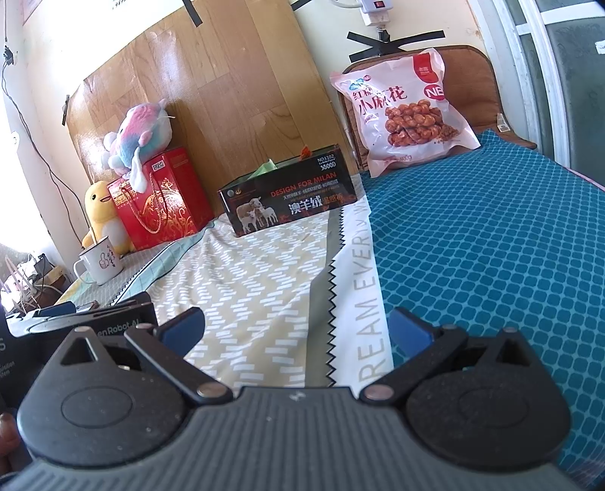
Operator: Give the depth of point (225, 342) relative to the camera.
Robot: Roughly 23.2 cm.
Operator: What's the as-the-crow-flies distance from point (85, 98) to point (308, 272)?
Robot: Roughly 84.3 cm in a straight line.
Operator: Is point (267, 203) more than 20 cm from where the picture was taken?
Robot: Yes
Operator: What's the depth to point (342, 169)?
Robot: It's about 40.0 cm away.
